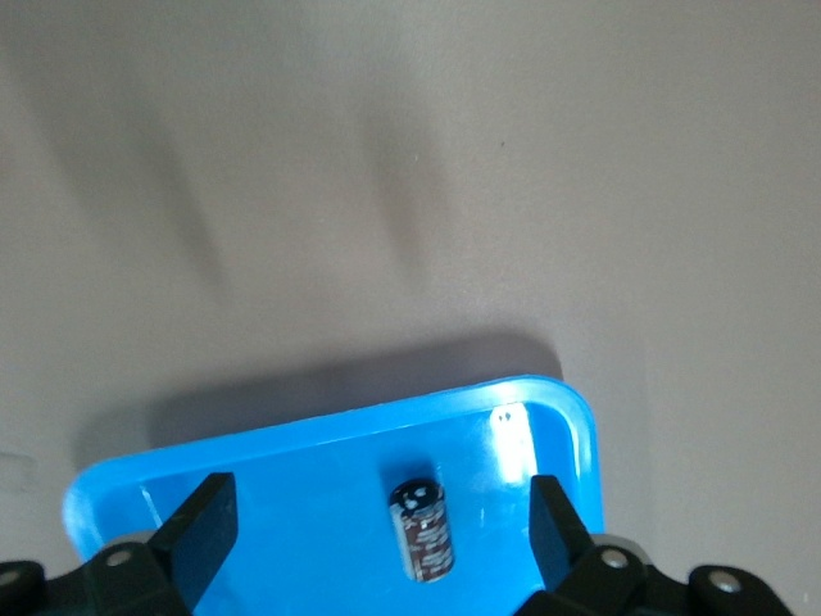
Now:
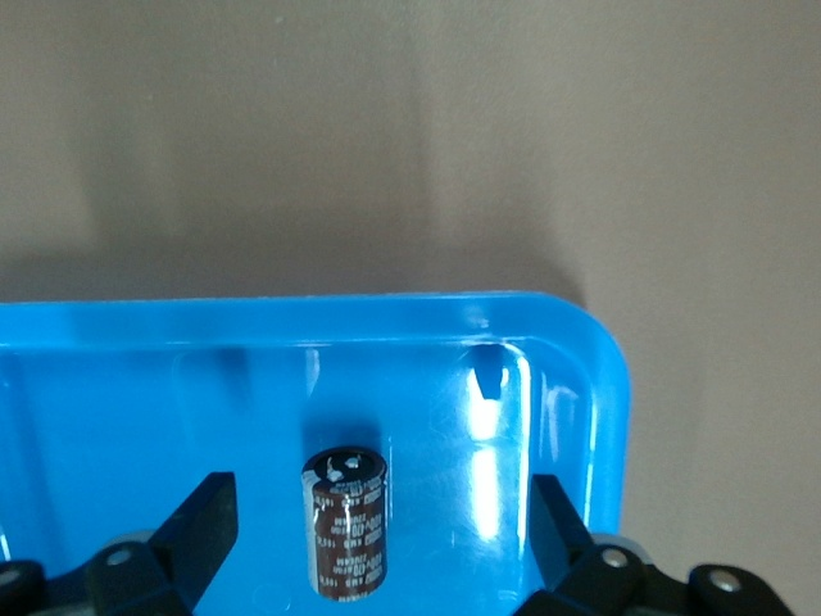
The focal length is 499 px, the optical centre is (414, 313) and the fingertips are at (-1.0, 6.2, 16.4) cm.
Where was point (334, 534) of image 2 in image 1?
[418, 542]
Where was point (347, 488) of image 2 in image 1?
[422, 512]
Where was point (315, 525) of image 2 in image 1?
[405, 539]
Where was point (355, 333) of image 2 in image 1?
[412, 421]
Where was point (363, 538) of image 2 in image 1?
[438, 541]
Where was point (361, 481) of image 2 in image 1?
[430, 506]
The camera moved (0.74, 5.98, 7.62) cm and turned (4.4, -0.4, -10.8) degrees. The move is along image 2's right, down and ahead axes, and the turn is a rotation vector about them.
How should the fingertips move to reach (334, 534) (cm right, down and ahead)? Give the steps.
Match in image 1: (418, 542)
Lens distortion: small
Corrected for the turn = (418, 542) rotated by (-4.4, 0.4, 10.8) degrees = (373, 587)
Parallax in y = 587 - 534 = 53 px
Pixels from centre = 587 - 313 = 274 px
Depth = (focal length * move down - pixels from centre * move ahead) / parallax = (499 * 5.98 - 274 * 7.62) / 53 = (2984.02 - 2087.88) / 53 = 896.14 / 53 = 16.9 cm
Right of the camera = (x - centre x) * depth / focal length = (334 - 414) * 16.9 / 499 = -2.7 cm
Down from the camera = (y - centre y) * depth / focal length = (534 - 313) * 16.9 / 499 = 7.5 cm
Offset = (right, down, depth) - fingertips = (-2.7, 7.5, 16.9) - (-1.0, 6.2, 16.4) = (-1.7, 1.3, 0.5) cm
Between the fingers? maybe
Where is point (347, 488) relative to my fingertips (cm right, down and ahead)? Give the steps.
Match in image 1: (422, 512)
Lens distortion: small
Corrected for the turn = (422, 512) rotated by (-4.4, 0.4, 10.8) degrees = (383, 556)
Parallax in y = 556 - 488 = 68 px
Pixels from centre = 556 - 313 = 243 px
Depth = (focal length * move down - pixels from centre * move ahead) / parallax = (499 * 5.98 - 243 * 7.62) / 68 = (2984.02 - 1851.66) / 68 = 1132.36 / 68 = 16.7 cm
Right of the camera = (x - centre x) * depth / focal length = (347 - 414) * 16.7 / 499 = -2.2 cm
Down from the camera = (y - centre y) * depth / focal length = (488 - 313) * 16.7 / 499 = 5.9 cm
Offset = (right, down, depth) - fingertips = (-2.2, 5.9, 16.7) - (-1.0, 6.2, 16.4) = (-1.2, -0.3, 0.3) cm
Between the fingers? yes
